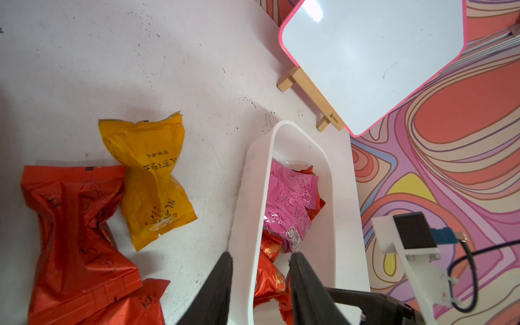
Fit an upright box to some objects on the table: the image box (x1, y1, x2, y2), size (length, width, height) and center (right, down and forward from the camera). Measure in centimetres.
1. yellow snack packet: [98, 112, 197, 251]; [8.9, 5.1, 5.6]; [-9.0, 1.5, 15.4] cm

